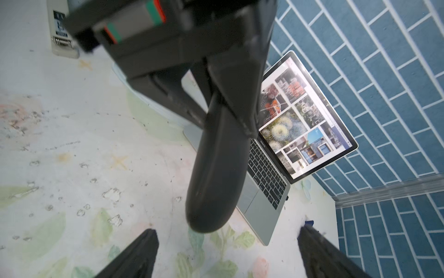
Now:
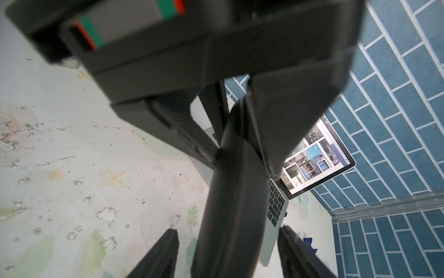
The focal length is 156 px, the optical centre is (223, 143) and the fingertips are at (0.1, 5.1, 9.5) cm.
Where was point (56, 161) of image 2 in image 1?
[63, 146]
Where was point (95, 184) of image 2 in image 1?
[100, 167]
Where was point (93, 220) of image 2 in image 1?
[99, 199]
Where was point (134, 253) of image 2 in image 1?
[139, 229]
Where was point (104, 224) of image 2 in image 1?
[110, 203]
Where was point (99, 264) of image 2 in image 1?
[107, 239]
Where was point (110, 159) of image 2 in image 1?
[113, 144]
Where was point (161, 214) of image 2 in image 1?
[163, 195]
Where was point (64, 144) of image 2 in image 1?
[69, 130]
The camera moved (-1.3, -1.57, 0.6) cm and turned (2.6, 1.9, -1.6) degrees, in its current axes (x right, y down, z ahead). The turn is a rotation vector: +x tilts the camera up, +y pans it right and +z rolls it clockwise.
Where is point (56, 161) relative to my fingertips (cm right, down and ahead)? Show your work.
Same point in image 1: (63, 146)
Lens distortion: small
Without the rotation = (63, 146) rotated by (-2.6, -1.9, 1.6) degrees = (52, 149)
Parallax in y = 149 - 161 = -12 px
Pixels from centre = 149 - 143 = 6 px
Depth = (focal length * move down - pixels from centre * move ahead) / parallax = (156 * (-1.57) - 6 * 0.6) / (-12) = (-244.92 - 3.6) / (-12) = -248.52 / (-12) = 20.7 cm
Right of the camera ~ -22.3 cm
Down from the camera ~ 2.2 cm
Offset = (right, down, depth) - fingertips = (-22.3, 2.2, 20.7) - (0.1, 5.1, 9.5) = (-22.4, -2.9, 11.2) cm
Is that point where the fingertips would close? no
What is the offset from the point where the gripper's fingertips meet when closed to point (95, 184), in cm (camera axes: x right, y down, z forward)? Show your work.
Same point in image 1: (100, 167)
Lens distortion: small, but non-square pixels can throw off triangulation
Estimated depth ~ 22.6 cm
Right of the camera ~ -18.7 cm
Down from the camera ~ 5.5 cm
Offset = (right, down, depth) - fingertips = (-18.7, 5.5, 22.6) - (0.1, 5.1, 9.5) = (-18.8, 0.4, 13.1) cm
Is that point where the fingertips would close? no
